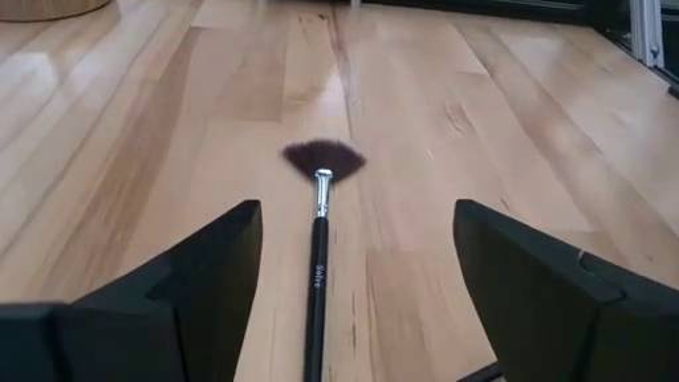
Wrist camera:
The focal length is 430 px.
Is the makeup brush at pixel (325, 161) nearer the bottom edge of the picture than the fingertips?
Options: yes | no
no
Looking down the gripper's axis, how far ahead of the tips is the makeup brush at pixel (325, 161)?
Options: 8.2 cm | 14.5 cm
14.5 cm
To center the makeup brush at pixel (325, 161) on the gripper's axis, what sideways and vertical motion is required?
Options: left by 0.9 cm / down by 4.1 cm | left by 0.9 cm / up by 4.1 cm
left by 0.9 cm / down by 4.1 cm
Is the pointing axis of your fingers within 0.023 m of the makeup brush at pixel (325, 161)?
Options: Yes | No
No
